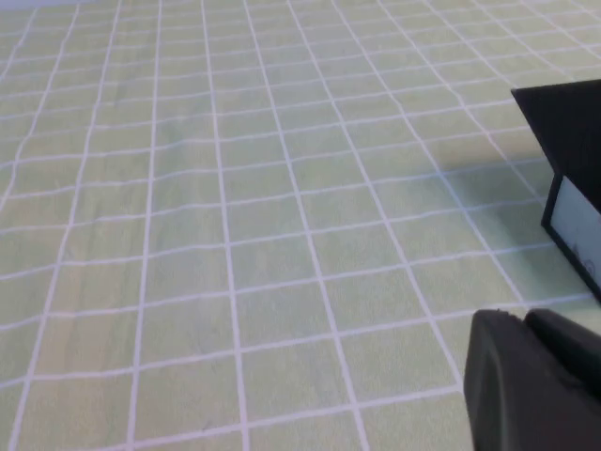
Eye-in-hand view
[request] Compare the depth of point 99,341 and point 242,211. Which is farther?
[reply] point 242,211
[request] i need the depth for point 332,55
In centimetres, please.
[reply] 53.2
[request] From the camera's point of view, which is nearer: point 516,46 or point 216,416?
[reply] point 216,416
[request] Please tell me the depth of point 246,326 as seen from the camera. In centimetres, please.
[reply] 28.6
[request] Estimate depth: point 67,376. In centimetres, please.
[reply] 27.0
